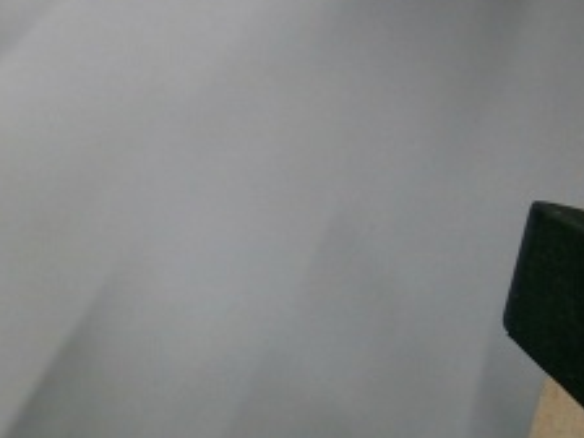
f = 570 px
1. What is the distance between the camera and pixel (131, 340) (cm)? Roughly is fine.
13
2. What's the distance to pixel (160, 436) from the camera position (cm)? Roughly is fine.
11
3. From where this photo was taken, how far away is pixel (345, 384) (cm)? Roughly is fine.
13
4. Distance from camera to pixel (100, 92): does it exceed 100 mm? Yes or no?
Yes.
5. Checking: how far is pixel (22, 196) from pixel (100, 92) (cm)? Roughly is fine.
4
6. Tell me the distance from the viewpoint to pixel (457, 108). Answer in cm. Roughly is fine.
18
